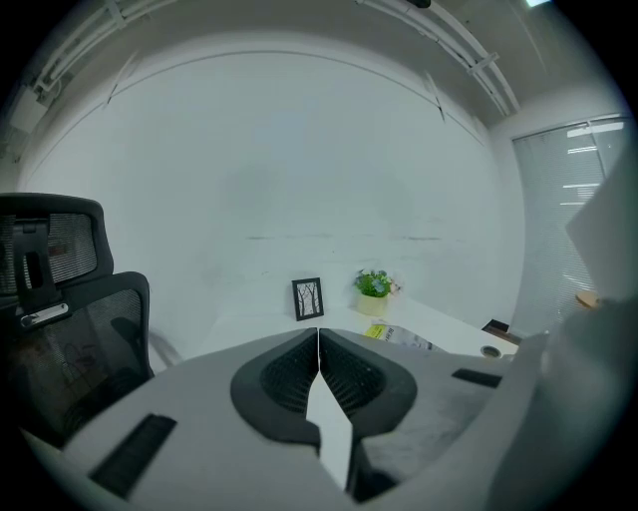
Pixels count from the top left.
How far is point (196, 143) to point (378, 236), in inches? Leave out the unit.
35.2
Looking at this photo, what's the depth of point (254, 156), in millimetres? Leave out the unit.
508
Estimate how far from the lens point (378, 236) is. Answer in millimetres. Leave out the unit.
649
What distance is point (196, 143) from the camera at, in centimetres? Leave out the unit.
44.2
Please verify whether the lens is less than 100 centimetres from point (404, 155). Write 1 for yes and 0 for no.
1
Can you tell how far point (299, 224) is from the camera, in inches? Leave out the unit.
22.4
